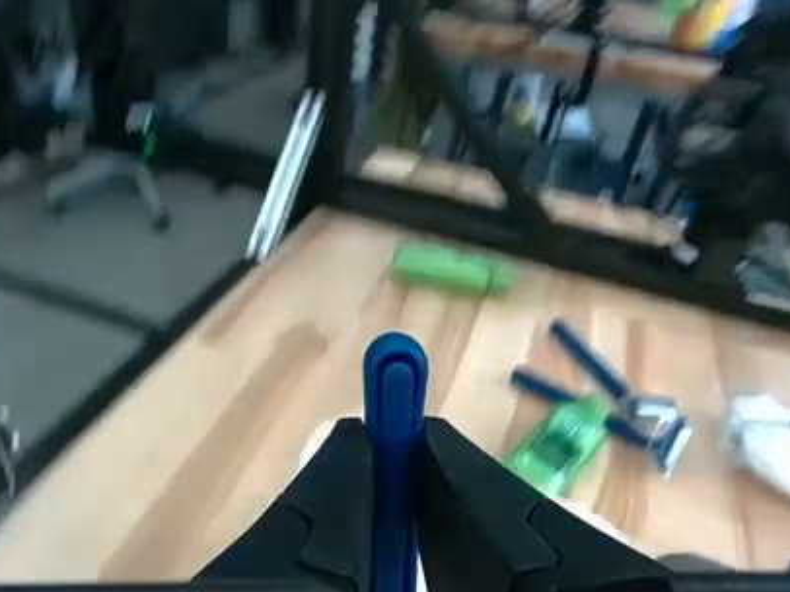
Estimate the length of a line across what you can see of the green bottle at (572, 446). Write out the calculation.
Actual span: about 3.4 cm
Edges: (540, 423), (591, 459)
Apparent span = sqrt((591 - 540)^2 + (459 - 423)^2) = 62 px
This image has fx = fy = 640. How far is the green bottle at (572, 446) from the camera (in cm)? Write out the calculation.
Depth = focal length * actual span / apparent span = 640 * 3.4 / 62 = 35.1 cm
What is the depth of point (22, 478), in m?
0.342
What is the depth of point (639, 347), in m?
0.494
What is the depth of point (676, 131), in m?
0.361
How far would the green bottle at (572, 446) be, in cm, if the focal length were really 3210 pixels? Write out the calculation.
Depth = focal length * actual span / apparent span = 3210 * 3.4 / 62 = 176.0 cm
